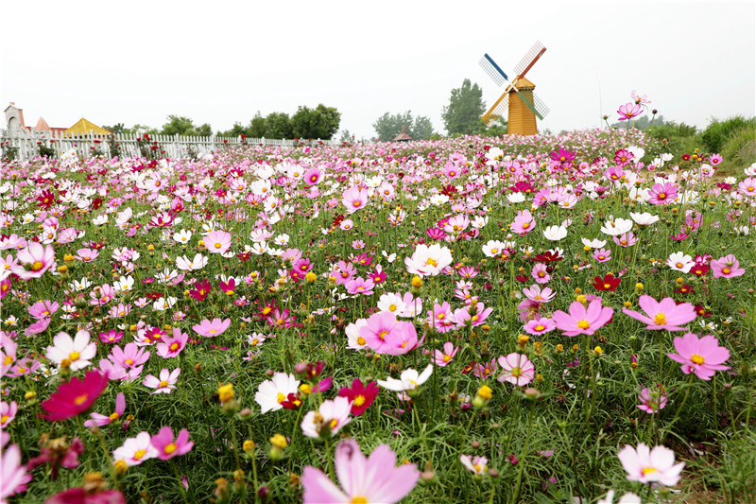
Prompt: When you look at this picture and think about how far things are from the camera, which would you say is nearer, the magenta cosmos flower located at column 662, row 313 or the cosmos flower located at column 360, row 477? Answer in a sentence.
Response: Looking at the magenta cosmos flower located at column 662, row 313 and the cosmos flower located at column 360, row 477, what sits nearer the lens is the cosmos flower.

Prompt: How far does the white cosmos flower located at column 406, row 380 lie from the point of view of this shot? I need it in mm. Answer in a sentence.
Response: From the viewpoint of this photo, the white cosmos flower located at column 406, row 380 is 555 millimetres away.

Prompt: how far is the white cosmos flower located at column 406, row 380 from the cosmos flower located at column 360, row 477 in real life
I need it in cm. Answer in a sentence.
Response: As the crow flies, the cosmos flower located at column 360, row 477 to the white cosmos flower located at column 406, row 380 is 21.1 centimetres.

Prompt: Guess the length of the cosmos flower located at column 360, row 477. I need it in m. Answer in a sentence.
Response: Physically, the cosmos flower located at column 360, row 477 is about 0.083 metres in length.

